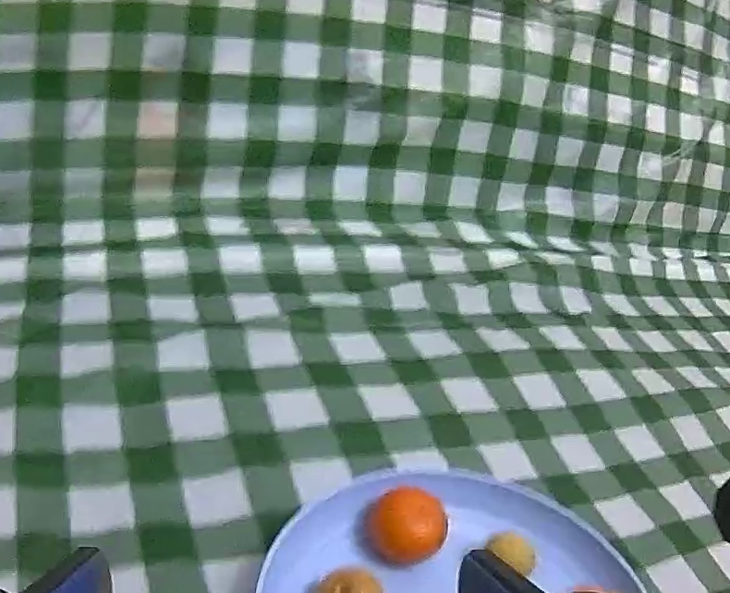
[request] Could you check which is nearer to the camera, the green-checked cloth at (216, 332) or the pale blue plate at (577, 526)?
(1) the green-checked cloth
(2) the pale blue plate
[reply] 2
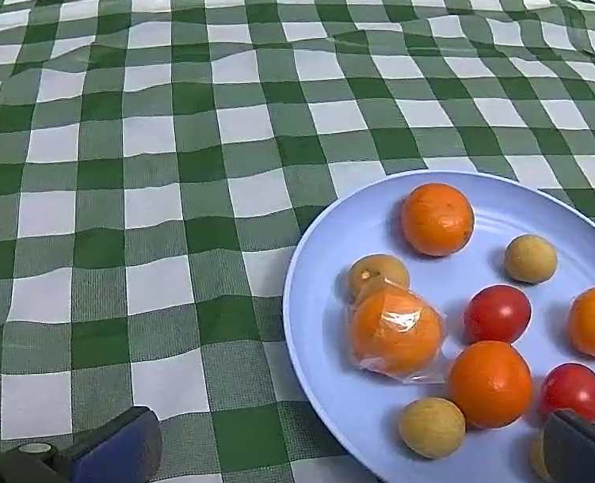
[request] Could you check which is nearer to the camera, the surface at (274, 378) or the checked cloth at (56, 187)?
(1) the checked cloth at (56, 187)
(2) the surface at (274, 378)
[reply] 2
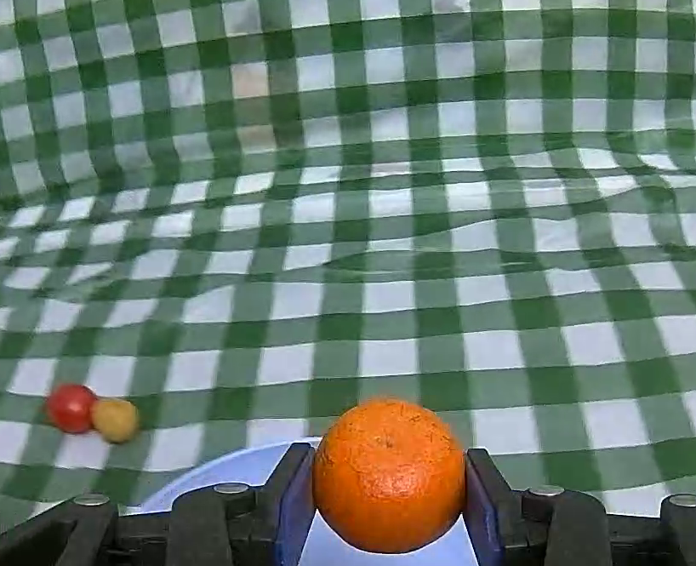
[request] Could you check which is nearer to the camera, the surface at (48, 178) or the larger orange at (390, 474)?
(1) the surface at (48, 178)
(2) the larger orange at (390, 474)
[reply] 2
